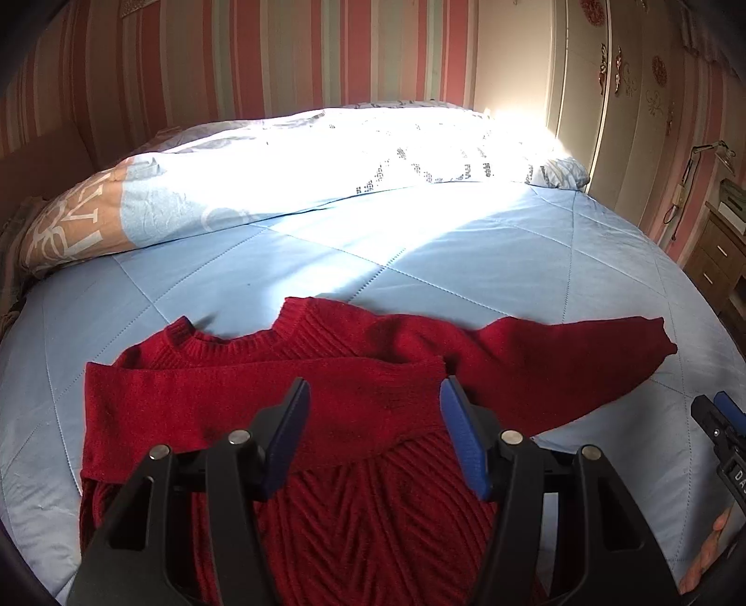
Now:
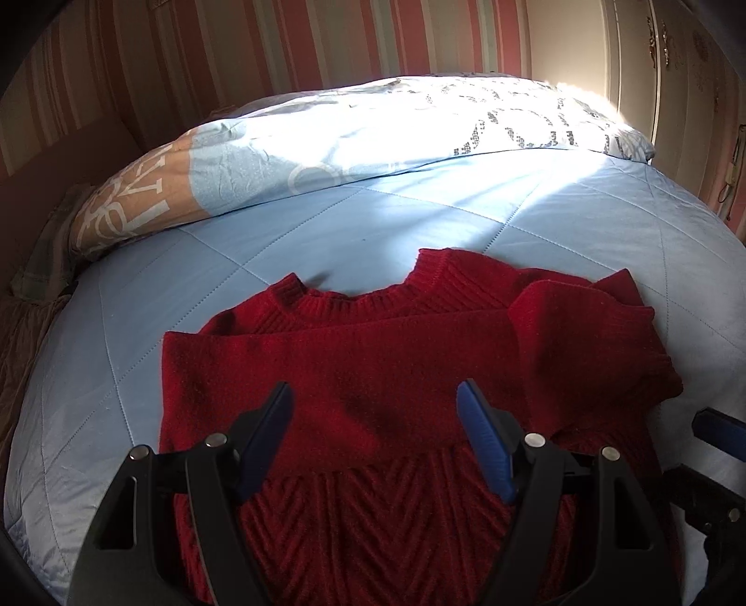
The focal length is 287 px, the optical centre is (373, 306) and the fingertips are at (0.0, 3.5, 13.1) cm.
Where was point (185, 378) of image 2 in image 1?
[100, 402]
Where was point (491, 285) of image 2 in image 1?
[343, 333]
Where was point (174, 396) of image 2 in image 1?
[92, 417]
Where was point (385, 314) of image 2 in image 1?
[246, 358]
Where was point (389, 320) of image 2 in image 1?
[246, 364]
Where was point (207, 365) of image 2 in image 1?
[116, 393]
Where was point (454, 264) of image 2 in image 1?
[311, 312]
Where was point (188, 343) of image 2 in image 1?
[103, 373]
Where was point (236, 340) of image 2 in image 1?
[136, 373]
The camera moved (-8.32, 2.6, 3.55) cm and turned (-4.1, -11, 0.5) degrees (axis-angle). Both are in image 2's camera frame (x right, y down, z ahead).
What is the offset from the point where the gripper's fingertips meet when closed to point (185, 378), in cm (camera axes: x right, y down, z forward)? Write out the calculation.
Match in image 1: (100, 402)
Lens distortion: too large to triangulate
Depth by eye ≈ 20.8 cm
Right of the camera ≈ -16.6 cm
Down from the camera ≈ 6.3 cm
From the fingertips = (right, down, depth) − fingertips = (-16.6, 6.3, 20.8) − (0.0, 3.5, 13.1) = (-16.6, 2.8, 7.7) cm
Between the fingers? no
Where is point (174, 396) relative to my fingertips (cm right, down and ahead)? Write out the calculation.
Match in image 1: (92, 417)
Lens distortion: too large to triangulate
Depth by eye ≈ 19.5 cm
Right of the camera ≈ -17.2 cm
Down from the camera ≈ 7.8 cm
From the fingertips = (right, down, depth) − fingertips = (-17.2, 7.8, 19.5) − (0.0, 3.5, 13.1) = (-17.2, 4.3, 6.4) cm
Between the fingers? no
